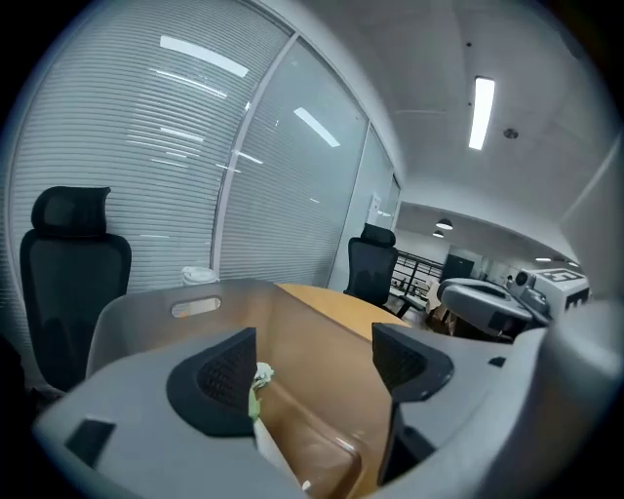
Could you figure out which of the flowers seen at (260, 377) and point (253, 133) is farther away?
point (253, 133)
